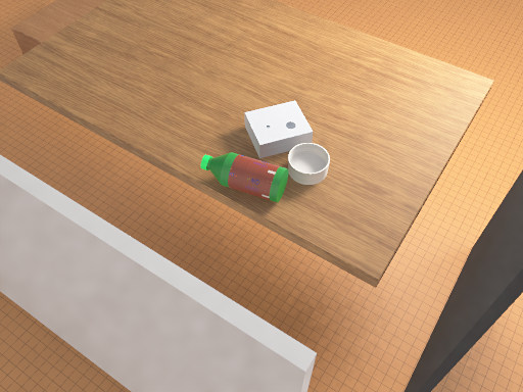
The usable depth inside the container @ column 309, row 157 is 2.8 cm.
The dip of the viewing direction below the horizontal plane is 53°.
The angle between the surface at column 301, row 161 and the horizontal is 0°.
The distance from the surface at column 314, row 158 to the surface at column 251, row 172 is 16.7 cm.
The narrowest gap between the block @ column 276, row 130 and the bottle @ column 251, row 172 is 4.4 cm.
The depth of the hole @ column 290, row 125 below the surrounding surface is 1.1 cm.
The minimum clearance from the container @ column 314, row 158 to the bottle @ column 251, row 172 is 1.6 cm.
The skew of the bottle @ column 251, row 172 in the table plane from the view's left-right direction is 21°.
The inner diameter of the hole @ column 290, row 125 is 2.2 cm.
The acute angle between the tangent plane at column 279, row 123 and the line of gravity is 90°.
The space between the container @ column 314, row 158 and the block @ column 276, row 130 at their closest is 2.0 cm.
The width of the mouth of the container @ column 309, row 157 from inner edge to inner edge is 8.0 cm.
